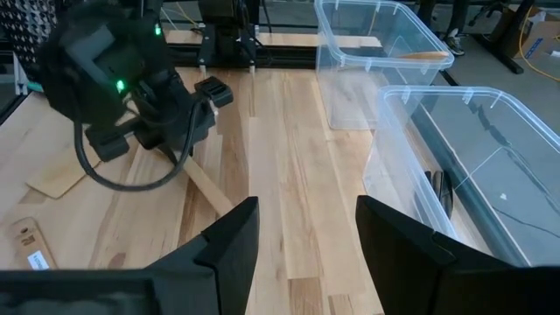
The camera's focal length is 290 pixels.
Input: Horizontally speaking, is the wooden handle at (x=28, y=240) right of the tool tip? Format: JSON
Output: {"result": false}
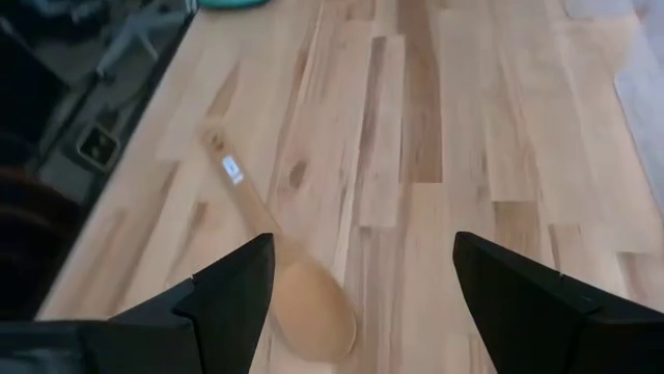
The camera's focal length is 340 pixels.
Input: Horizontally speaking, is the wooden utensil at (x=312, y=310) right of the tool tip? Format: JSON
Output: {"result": false}
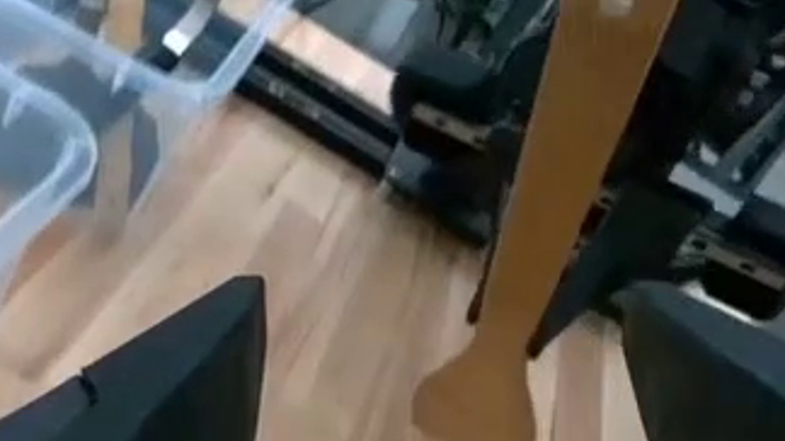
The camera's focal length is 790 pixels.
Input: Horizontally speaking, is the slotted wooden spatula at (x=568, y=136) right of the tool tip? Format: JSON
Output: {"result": true}
